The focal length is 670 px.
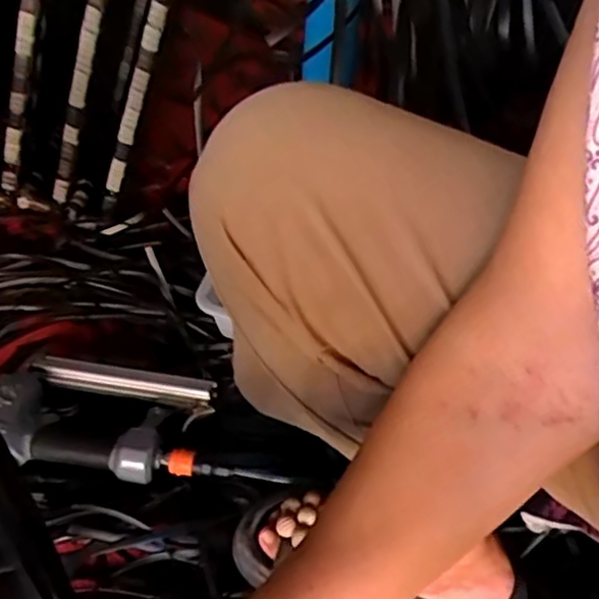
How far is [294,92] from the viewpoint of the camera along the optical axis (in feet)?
1.293

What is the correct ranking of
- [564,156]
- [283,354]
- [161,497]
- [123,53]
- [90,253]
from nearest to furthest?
1. [564,156]
2. [283,354]
3. [161,497]
4. [90,253]
5. [123,53]

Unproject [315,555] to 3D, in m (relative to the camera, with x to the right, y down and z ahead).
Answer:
(0.008, 0.134, 0.348)

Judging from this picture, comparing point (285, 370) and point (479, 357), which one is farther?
point (285, 370)

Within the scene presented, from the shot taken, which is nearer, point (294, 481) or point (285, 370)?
point (285, 370)

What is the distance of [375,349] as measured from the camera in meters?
0.383

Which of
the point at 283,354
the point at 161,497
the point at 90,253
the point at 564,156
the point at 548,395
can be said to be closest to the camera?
the point at 564,156

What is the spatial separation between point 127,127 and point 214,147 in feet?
1.600

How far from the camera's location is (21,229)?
38.21 inches

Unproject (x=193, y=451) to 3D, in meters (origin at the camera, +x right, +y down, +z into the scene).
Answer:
(-0.111, 0.159, 0.699)

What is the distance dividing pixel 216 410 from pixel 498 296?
0.504m

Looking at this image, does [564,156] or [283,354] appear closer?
[564,156]

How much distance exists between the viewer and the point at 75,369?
30.30 inches

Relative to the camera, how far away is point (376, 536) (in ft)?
1.094

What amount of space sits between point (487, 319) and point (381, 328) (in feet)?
0.248

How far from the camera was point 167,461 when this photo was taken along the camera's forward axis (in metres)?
0.693

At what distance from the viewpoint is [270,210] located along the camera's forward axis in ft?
1.190

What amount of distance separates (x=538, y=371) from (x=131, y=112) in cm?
65.4

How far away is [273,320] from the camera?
0.406m

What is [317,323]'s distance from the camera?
0.384m

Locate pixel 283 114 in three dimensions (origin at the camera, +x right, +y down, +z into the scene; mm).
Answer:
(-9, -104, 382)

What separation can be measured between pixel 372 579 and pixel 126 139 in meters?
0.669

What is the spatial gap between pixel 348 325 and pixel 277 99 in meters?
0.138
